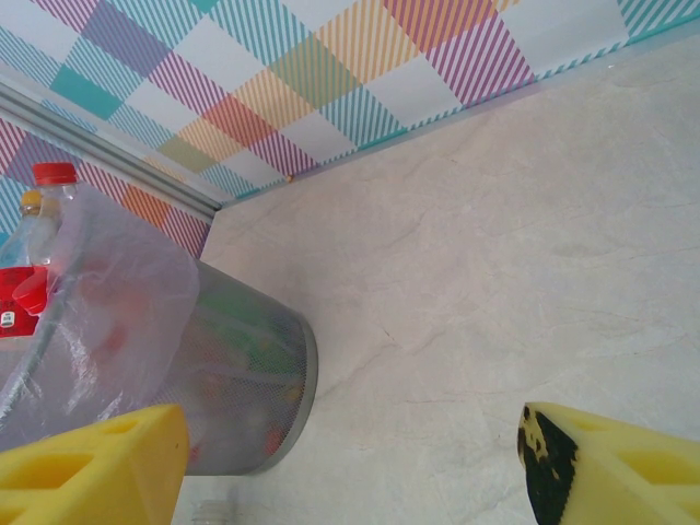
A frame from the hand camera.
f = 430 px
### The bin seen at (144, 327): still ahead of the fingertips after they advance 10 inches in the direction they face? Answer yes or no.
No

### L/R offset to the bin seen at (144, 327) from the tips? No need to be exact. Don't use digits.
Left by six inches

